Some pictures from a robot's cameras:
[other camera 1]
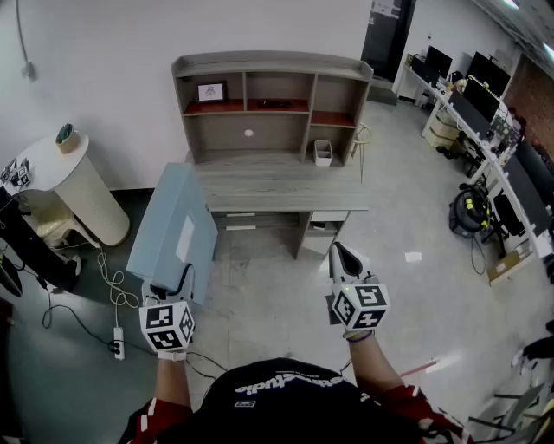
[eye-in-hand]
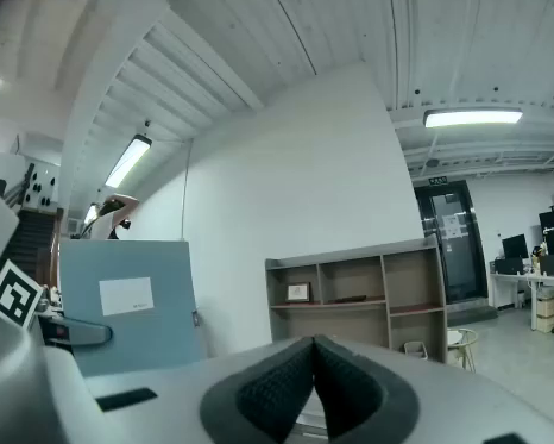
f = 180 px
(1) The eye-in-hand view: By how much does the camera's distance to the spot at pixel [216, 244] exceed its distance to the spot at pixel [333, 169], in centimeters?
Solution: The spot at pixel [216, 244] is farther by 38.0cm.
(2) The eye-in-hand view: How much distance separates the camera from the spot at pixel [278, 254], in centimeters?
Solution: Roughly 111.0cm from the viewpoint.
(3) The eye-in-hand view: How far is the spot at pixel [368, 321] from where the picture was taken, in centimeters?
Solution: It's 73.3cm away.
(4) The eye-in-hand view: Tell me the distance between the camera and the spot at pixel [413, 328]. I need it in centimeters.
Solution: 60.1cm.
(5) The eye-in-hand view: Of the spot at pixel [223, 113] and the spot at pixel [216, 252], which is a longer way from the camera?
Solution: The spot at pixel [223, 113], it's more distant.
